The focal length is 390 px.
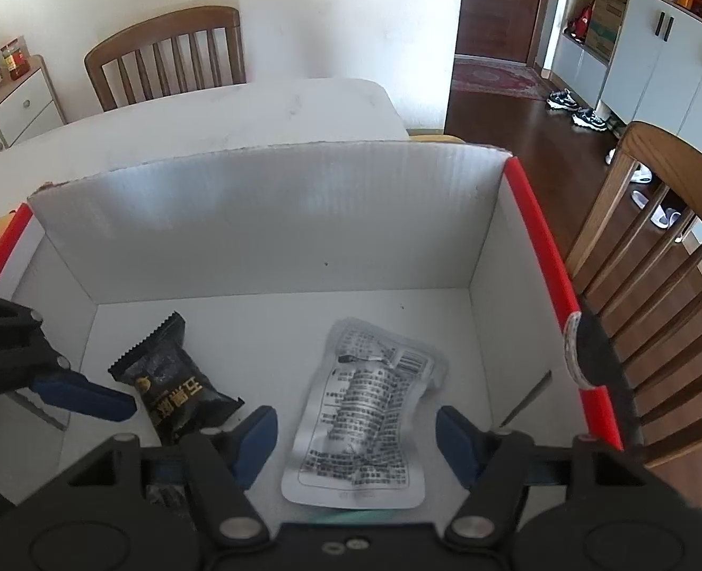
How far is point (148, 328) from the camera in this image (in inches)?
9.13

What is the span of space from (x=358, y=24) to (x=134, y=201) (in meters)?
0.997

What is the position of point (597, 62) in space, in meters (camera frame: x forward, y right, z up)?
(1.687, 1.398, 1.329)

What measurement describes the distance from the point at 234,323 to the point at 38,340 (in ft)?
0.395

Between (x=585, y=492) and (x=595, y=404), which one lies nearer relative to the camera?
(x=585, y=492)

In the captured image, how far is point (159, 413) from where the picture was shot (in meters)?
0.175

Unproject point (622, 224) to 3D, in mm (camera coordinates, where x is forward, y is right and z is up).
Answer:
(1331, 1106, 275)

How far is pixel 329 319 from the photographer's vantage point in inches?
9.17

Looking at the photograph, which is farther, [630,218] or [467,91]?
[467,91]

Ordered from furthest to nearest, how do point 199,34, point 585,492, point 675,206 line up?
1. point 675,206
2. point 199,34
3. point 585,492

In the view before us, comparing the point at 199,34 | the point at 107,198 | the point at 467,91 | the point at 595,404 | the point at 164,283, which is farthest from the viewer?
the point at 467,91

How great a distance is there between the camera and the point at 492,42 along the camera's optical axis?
2267 millimetres

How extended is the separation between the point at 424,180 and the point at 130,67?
1.090 m

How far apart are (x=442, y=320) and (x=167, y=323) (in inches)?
6.27

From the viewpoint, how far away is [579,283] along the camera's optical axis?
2.237 ft

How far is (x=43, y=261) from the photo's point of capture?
185 millimetres

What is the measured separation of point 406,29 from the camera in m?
0.924

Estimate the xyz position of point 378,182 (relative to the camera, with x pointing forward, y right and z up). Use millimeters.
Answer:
(182, 13, 49)

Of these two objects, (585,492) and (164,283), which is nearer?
(585,492)

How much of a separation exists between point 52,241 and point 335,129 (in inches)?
10.80

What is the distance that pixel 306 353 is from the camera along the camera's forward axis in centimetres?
22.0

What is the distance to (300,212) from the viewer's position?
0.643ft
